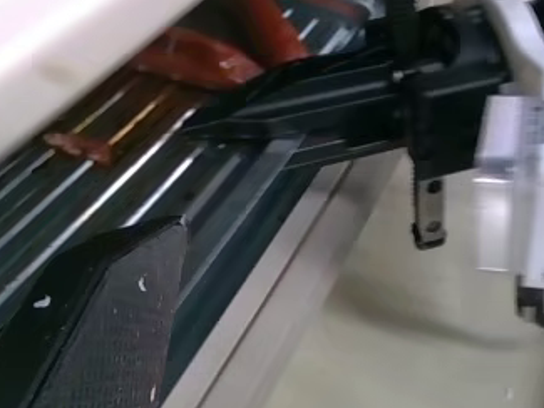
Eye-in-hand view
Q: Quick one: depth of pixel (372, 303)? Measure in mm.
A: About 276 mm.
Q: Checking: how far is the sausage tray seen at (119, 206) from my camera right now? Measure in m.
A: About 0.220 m.
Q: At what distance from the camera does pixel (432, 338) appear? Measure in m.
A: About 0.267 m.
